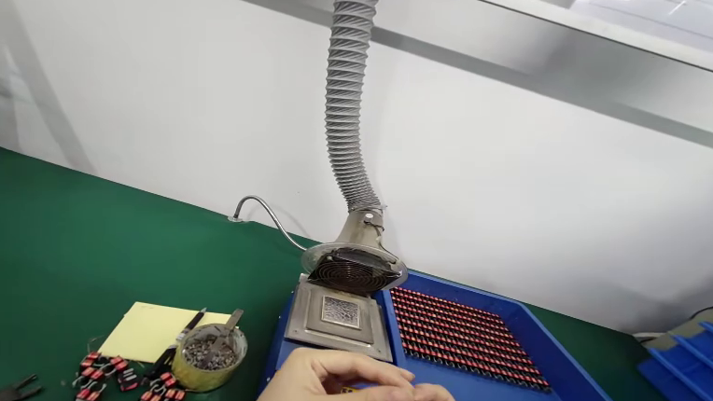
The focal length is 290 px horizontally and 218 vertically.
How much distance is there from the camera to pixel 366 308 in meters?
0.451

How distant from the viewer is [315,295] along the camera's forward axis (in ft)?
1.415

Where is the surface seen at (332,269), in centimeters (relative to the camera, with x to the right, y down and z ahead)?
(-4.2, 14.8, 46.1)

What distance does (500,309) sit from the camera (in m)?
0.751

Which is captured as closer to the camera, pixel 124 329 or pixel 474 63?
pixel 124 329

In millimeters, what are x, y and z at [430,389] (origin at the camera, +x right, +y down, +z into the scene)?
(48, 168, 193)

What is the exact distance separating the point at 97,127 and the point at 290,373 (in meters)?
0.942

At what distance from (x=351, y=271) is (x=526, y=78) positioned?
0.618 m

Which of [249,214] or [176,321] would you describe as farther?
[249,214]

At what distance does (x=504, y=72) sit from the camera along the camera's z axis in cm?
65.0

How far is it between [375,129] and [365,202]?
0.252m

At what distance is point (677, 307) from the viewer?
0.938 m

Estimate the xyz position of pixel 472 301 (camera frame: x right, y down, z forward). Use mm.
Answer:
(278, 334, 751)

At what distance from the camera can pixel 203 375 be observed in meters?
0.302

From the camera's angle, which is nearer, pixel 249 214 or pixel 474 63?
pixel 474 63

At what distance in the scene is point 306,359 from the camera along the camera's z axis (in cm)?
18.2

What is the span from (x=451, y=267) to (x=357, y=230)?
48.7 cm

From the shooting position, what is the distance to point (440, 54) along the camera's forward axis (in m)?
0.642

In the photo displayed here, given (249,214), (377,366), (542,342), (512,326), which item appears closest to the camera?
(377,366)

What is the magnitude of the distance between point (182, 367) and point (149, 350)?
72 millimetres

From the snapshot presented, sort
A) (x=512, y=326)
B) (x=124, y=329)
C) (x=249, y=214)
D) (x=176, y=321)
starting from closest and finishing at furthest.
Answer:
(x=124, y=329)
(x=176, y=321)
(x=512, y=326)
(x=249, y=214)

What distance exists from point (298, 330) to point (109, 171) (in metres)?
0.836

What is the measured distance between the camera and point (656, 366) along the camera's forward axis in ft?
2.457
